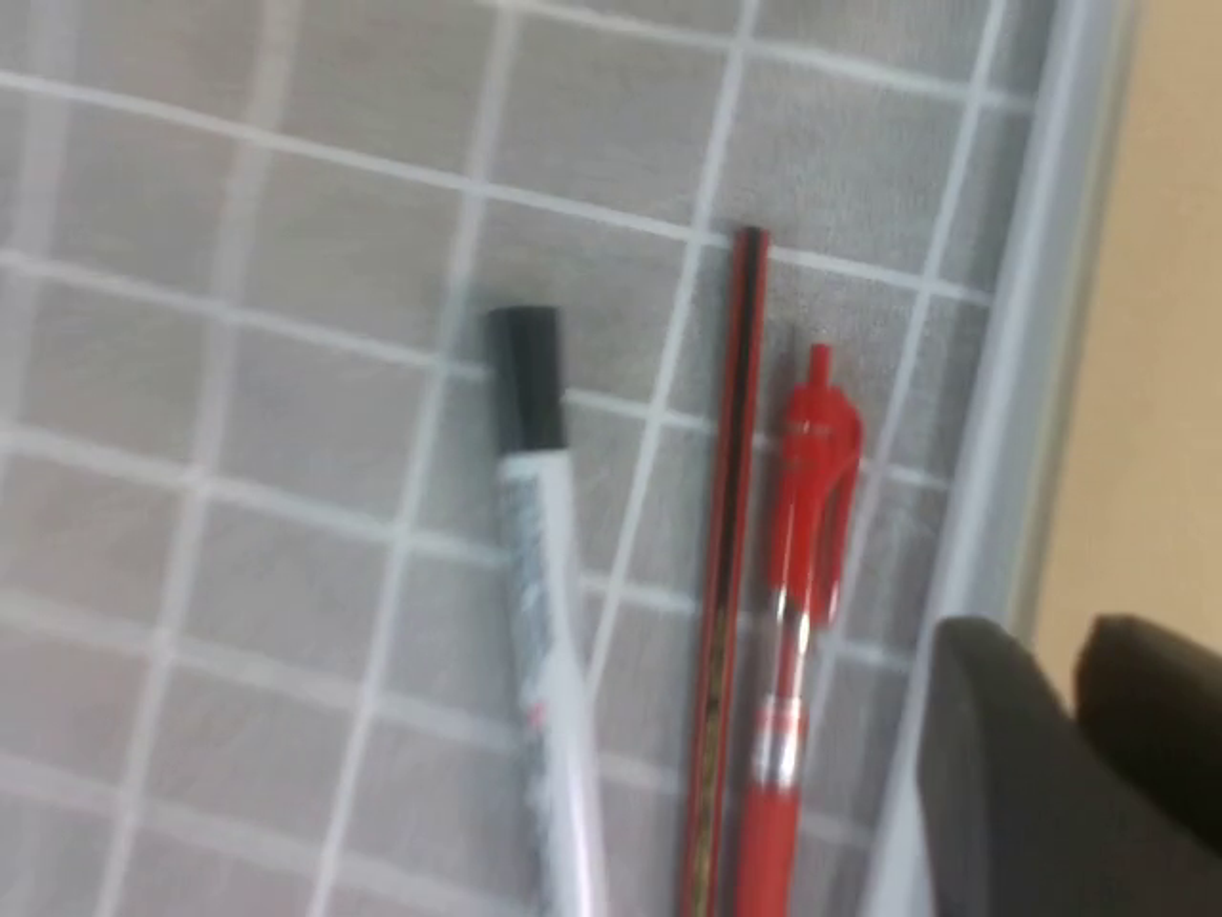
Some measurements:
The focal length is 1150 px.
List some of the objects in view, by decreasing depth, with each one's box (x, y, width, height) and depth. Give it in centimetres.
dark red stick: [680, 227, 89, 690], 24.3 cm
white marker black cap: [487, 306, 80, 149], 24.0 cm
red pen: [735, 346, 128, 571], 24.0 cm

